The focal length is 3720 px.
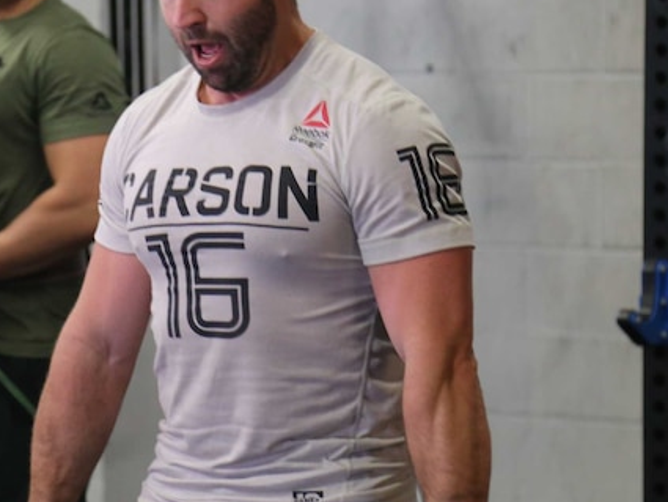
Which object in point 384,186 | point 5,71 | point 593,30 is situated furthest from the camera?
point 593,30

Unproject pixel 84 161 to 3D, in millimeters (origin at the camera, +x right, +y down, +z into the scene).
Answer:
(-380, -136, 5651)

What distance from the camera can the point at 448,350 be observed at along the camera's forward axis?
11.9ft

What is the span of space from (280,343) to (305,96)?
0.83ft

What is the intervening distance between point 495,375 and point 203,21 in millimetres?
3701

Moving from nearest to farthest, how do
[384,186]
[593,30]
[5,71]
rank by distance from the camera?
[384,186]
[5,71]
[593,30]

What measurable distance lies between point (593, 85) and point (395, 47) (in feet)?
1.62

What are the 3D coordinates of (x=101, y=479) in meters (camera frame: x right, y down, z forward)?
(-0.49, 0.48, 7.81)

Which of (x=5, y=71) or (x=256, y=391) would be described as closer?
(x=256, y=391)

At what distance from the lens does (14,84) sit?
5686 mm

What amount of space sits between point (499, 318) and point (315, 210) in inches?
144

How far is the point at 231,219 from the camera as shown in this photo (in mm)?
3732

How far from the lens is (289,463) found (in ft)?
12.4

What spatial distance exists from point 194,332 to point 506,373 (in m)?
3.55

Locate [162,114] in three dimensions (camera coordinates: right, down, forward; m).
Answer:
(-0.18, -0.15, 3.98)

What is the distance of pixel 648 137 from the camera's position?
5399 mm

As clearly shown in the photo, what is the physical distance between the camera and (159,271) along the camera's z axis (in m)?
3.89

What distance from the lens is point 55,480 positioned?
4126mm

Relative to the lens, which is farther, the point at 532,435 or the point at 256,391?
the point at 532,435

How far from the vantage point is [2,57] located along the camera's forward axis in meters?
5.73

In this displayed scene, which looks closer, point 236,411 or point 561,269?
point 236,411

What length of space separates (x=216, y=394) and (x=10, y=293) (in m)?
2.01

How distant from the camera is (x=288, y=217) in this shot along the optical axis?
3692 millimetres
